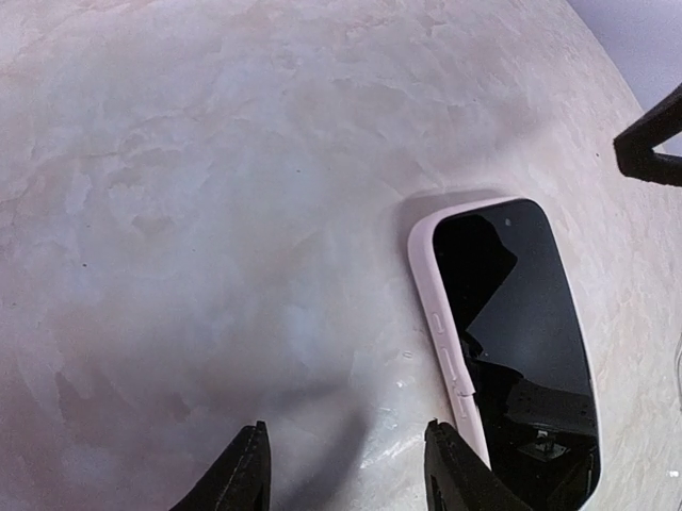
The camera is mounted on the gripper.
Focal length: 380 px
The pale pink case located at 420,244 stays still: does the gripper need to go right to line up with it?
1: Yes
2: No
1: Yes

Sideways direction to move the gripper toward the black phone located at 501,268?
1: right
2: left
1: right

